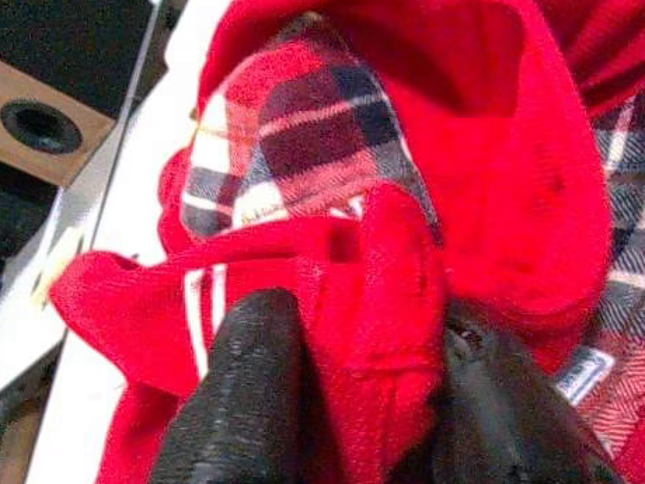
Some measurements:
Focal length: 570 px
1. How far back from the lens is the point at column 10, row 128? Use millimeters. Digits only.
806
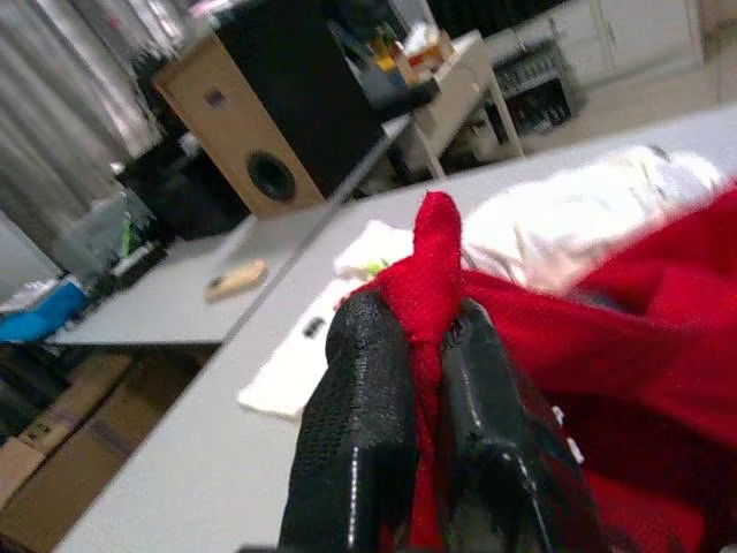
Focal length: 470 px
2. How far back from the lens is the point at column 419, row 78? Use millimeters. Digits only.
1135
